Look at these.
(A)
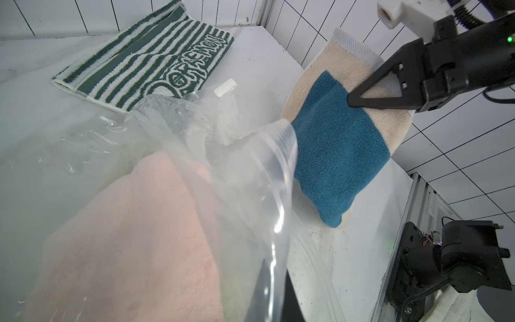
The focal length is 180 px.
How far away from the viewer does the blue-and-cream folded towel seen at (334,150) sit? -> about 10.1 inches
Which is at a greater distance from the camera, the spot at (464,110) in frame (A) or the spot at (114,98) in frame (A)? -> the spot at (464,110) in frame (A)
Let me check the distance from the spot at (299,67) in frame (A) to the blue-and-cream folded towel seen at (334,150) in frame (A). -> about 17.3 inches
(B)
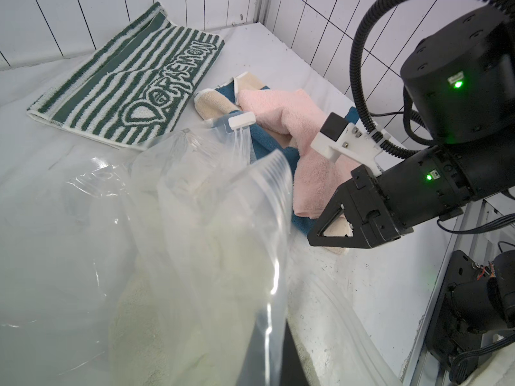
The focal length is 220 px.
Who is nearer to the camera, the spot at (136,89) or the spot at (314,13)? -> the spot at (136,89)
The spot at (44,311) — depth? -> about 8.5 inches
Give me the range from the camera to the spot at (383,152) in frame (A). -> about 9.4 inches
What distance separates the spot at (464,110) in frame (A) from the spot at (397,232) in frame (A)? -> about 12.7 inches
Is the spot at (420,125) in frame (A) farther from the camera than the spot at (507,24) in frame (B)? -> yep
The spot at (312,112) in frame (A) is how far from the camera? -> about 11.1 inches
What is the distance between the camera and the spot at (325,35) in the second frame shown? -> about 21.8 inches
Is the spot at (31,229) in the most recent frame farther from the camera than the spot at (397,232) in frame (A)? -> nope
